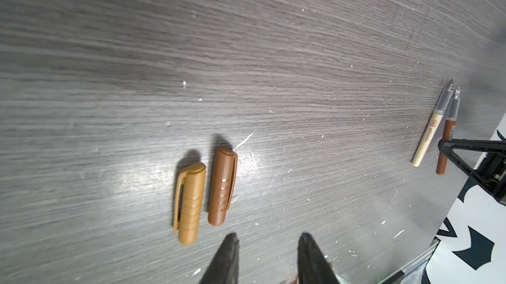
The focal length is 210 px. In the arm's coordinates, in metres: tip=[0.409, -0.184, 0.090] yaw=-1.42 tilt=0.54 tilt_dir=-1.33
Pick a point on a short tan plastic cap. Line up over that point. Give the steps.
Short tan plastic cap: at (189, 204)
Where the gripper would land: (217, 172)
Error right in the image ≈ -0.021 m
Error up in the image ≈ -0.015 m
Image right, in the arm's axes = (cos(yaw), sin(yaw)) = (cos(-1.42), sin(-1.42)) = (0.150, -0.989)
Image up, in the arm's axes = (-sin(yaw), cos(yaw)) = (0.989, 0.150)
Move = error right · image right + error up · image up = -0.021 · (0.150, -0.989) + (-0.015) · (0.989, 0.150) = (-0.018, 0.019) m
Target = tip + move = (0.409, -0.184) + (-0.018, 0.019) = (0.391, -0.165) m
Distance to move = √((-0.018)² + 0.019²) = 0.026 m
Lined up to begin with (within 0.02 m)? 0.026 ≥ 0.02, so no
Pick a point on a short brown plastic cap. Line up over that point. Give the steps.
Short brown plastic cap: at (221, 187)
Where the gripper would land: (217, 172)
Error right in the image ≈ 0.001 m
Error up in the image ≈ -0.011 m
Image right, in the arm's axes = (cos(yaw), sin(yaw)) = (cos(-1.42), sin(-1.42)) = (0.150, -0.989)
Image up, in the arm's axes = (-sin(yaw), cos(yaw)) = (0.989, 0.150)
Move = error right · image right + error up · image up = 0.001 · (0.150, -0.989) + (-0.011) · (0.989, 0.150) = (-0.011, -0.003) m
Target = tip + move = (0.409, -0.184) + (-0.011, -0.003) = (0.398, -0.187) m
Distance to move = √((-0.011)² + (-0.003)²) = 0.011 m
Lined up to begin with (within 0.02 m)? 0.011 < 0.02, so yes
